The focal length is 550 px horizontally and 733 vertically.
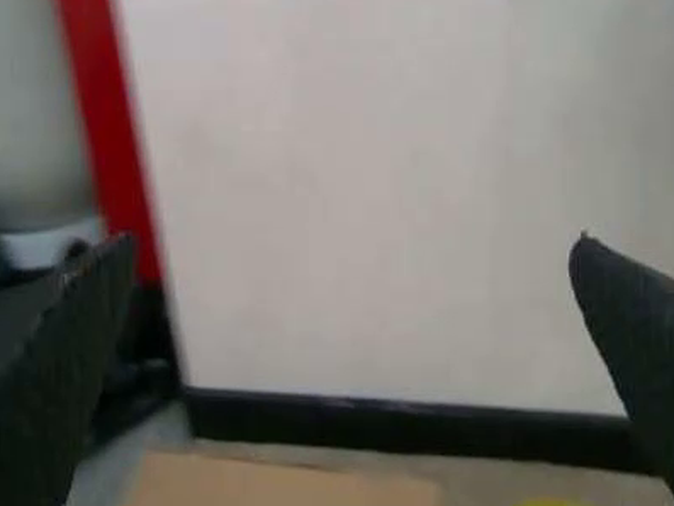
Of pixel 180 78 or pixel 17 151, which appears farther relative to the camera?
pixel 17 151

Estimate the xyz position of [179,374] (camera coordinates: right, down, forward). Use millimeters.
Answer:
(-179, 104, 615)

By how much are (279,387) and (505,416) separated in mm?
236

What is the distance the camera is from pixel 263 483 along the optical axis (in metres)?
0.49

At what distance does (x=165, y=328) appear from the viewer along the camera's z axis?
60.0cm

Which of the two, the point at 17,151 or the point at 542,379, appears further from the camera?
the point at 17,151

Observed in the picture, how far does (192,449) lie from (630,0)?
0.52 metres

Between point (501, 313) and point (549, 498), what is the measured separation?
13.0 cm

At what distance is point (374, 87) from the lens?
1.530 feet

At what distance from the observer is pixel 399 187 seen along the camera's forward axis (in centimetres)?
49.5

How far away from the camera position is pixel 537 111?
1.492 feet

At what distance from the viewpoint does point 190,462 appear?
1.665ft

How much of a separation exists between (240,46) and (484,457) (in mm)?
399

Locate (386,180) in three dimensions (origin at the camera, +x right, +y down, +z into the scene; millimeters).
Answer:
(44, -48, 494)

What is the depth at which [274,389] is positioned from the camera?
601 millimetres

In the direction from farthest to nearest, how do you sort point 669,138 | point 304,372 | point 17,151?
point 17,151 > point 304,372 > point 669,138

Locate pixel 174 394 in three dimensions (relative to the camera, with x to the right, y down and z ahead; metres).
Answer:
(-0.191, 0.125, 0.634)

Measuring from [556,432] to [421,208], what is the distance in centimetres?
23.0

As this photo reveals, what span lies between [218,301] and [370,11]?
0.27 m

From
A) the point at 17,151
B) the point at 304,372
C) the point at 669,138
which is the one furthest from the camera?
the point at 17,151

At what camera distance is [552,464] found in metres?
0.58

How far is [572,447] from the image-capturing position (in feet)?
1.86
